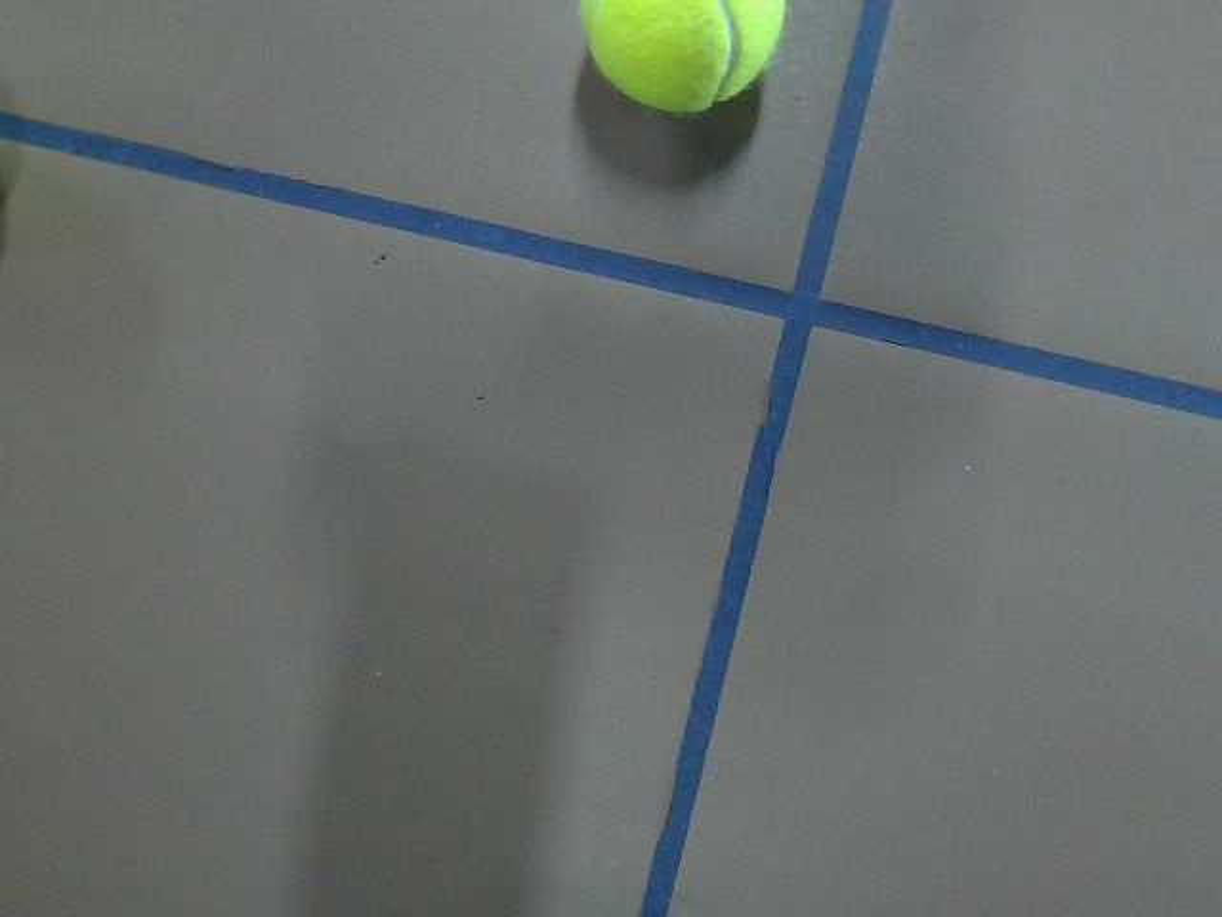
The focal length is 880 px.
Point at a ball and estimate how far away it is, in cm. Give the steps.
Pixel: (676, 56)
Endpoints: (592, 56), (770, 56)
Span in the image = 770 − 592 = 178 px
True span ≈ 5.9 cm
Depth = focal length × true span ÷ span in the image = 880 × 5.9 ÷ 178 = 29.2 cm
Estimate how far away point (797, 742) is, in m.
0.33
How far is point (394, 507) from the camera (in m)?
0.34
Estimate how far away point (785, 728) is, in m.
0.33
